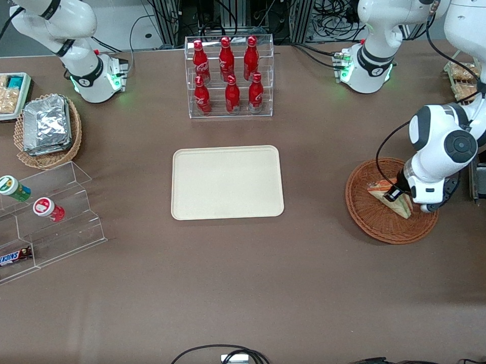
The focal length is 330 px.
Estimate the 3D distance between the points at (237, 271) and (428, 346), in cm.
56.8
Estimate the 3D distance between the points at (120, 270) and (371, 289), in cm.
76.9
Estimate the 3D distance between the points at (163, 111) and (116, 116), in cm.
18.2
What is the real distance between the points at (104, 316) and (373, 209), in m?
0.896
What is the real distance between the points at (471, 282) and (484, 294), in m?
0.043
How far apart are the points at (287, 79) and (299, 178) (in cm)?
42.1
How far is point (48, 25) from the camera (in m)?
0.951
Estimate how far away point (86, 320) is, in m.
0.990
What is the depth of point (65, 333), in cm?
98.4
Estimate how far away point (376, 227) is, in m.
1.044
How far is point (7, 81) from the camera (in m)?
1.301
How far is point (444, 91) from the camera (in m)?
1.248
